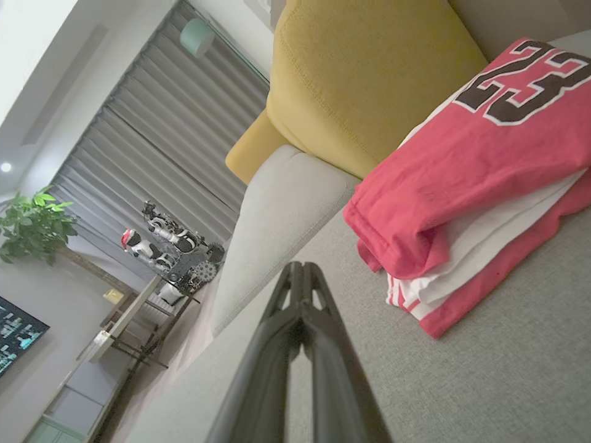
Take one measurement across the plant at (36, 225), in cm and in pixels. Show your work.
Real size ≈ 76.0 cm
Opposite edges: (4, 262), (59, 201)
Size in pixels = √((59 − 4)² + (262 − 201)²) = 82 px
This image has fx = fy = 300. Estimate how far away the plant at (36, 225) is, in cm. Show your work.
Depth = focal length × real size / size in pixels = 300 × 76.0 / 82 = 278.0 cm
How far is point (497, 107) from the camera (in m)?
0.223
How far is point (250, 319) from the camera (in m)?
0.476
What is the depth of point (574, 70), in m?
0.194
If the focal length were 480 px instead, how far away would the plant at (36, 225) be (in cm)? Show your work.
Depth = focal length × real size / size in pixels = 480 × 76.0 / 82 = 444.9 cm
